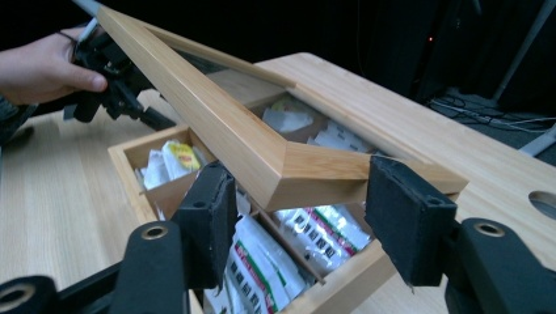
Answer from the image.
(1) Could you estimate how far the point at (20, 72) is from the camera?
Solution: ~307 millimeters
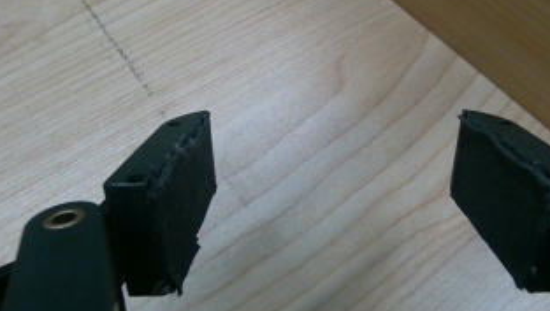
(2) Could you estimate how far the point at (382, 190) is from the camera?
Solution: ~129 millimeters
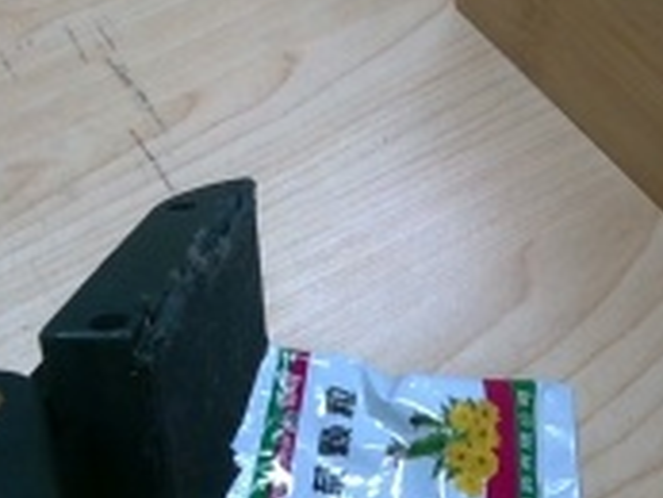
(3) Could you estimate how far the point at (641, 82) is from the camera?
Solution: ~212 millimeters
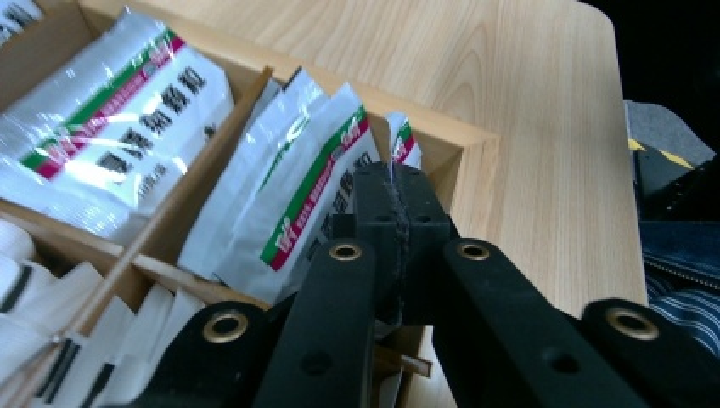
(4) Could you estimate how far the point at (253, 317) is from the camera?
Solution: ~62 millimeters
